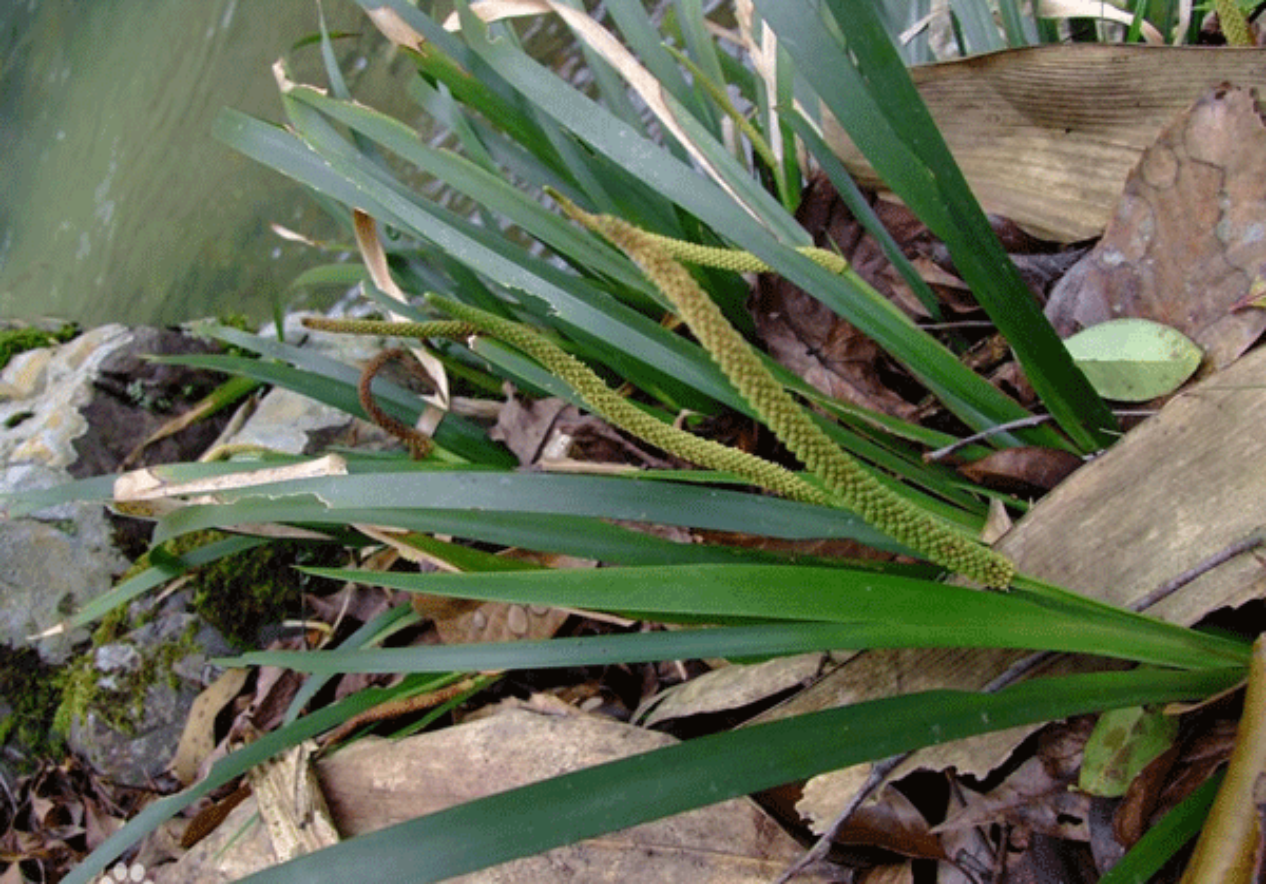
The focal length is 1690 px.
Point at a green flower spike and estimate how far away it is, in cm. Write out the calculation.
Location: (587, 393)
Edges: (309, 317), (828, 498)
Span in the image = sqrt((828 - 309)^2 + (498 - 317)^2) = 550 px
True span: about 14.8 cm
Distance from the camera = focal length * true span / span in the image = 1690 * 14.8 / 550 = 45.5 cm
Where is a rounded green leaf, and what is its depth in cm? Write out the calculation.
Location: (1134, 359)
Edges: (1068, 351), (1199, 363)
Span in the image = sqrt((1199 - 1068)^2 + (363 - 351)^2) = 132 px
True span: about 3.9 cm
Distance from the camera = focal length * true span / span in the image = 1690 * 3.9 / 132 = 49.9 cm
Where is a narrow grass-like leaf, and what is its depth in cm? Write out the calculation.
Location: (838, 604)
Edges: (313, 572), (1243, 648)
Span in the image = sqrt((1243 - 313)^2 + (648 - 572)^2) = 933 px
True span: about 22.9 cm
Distance from the camera = focal length * true span / span in the image = 1690 * 22.9 / 933 = 41.5 cm
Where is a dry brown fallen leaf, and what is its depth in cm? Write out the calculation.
Location: (729, 688)
Edges: (634, 716), (828, 661)
Span in the image = sqrt((828 - 634)^2 + (716 - 661)^2) = 202 px
True span: about 6.3 cm
Distance from the camera = focal length * true span / span in the image = 1690 * 6.3 / 202 = 52.7 cm
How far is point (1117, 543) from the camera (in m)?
0.46
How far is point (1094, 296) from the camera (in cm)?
53.3
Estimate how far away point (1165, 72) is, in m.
0.52
